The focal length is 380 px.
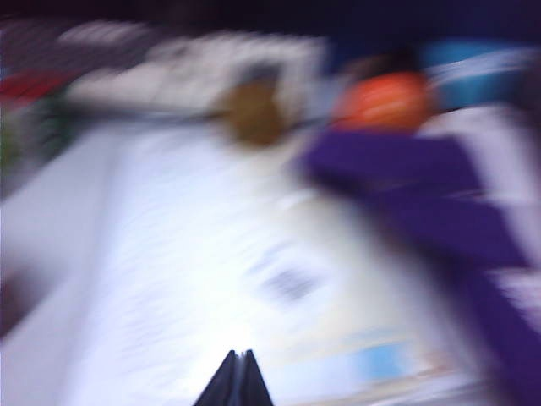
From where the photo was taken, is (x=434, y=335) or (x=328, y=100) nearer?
(x=434, y=335)

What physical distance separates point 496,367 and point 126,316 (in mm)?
203

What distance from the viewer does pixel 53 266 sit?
26.3 cm

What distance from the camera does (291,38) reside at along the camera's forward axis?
0.511 meters

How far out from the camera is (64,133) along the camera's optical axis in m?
0.380

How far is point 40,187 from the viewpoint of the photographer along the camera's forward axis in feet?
1.086

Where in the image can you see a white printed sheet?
(220, 279)

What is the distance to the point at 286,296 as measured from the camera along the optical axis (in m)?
0.241

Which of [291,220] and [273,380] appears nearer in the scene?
[273,380]

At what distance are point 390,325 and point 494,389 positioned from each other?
60 mm

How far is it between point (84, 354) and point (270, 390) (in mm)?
103

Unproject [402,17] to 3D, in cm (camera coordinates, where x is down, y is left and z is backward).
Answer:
(-23.0, -15.9, -48.2)

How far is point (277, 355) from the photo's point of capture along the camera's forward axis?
0.696 feet

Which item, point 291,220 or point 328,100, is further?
point 328,100

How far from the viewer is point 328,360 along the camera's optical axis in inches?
8.33

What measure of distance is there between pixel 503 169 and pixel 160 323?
24.3 centimetres

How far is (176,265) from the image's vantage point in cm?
25.8

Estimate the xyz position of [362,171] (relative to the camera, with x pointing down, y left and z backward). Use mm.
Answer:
(-21, -60, -264)
